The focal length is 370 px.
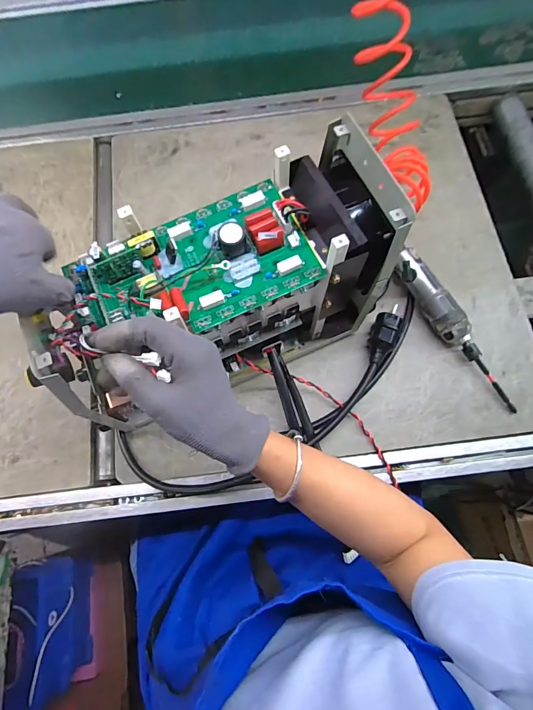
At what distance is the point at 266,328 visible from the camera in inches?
17.03

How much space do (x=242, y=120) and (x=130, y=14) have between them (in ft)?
1.268

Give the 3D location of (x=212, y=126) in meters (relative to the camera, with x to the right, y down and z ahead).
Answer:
(-0.097, -0.407, 0.683)

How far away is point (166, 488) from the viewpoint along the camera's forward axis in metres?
0.480

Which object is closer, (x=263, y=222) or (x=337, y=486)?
(x=337, y=486)

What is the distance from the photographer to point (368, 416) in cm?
50.5

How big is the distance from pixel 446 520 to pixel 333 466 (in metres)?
0.974

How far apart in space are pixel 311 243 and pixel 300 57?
1.843 ft

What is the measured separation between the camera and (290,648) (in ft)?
0.903

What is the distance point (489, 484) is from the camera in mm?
854

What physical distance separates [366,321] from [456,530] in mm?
865

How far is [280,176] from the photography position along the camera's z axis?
391 mm

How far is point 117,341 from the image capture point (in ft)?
0.915

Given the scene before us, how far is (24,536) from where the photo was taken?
0.479 metres

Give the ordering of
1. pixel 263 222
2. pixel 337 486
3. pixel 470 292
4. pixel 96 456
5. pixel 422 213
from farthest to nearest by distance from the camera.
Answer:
pixel 422 213 → pixel 470 292 → pixel 96 456 → pixel 263 222 → pixel 337 486

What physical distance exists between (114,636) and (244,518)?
1.461ft

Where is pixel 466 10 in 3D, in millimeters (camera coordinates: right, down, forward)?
(386, -664, 762)

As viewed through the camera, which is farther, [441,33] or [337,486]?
[441,33]

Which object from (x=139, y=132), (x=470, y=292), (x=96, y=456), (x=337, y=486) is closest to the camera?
(x=337, y=486)

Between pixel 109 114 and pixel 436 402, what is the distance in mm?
745

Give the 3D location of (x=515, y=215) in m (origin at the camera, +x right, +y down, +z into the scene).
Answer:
(0.755, -0.420, 1.178)

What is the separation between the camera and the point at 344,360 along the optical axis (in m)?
0.531

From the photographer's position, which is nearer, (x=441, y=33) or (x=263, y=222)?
(x=263, y=222)
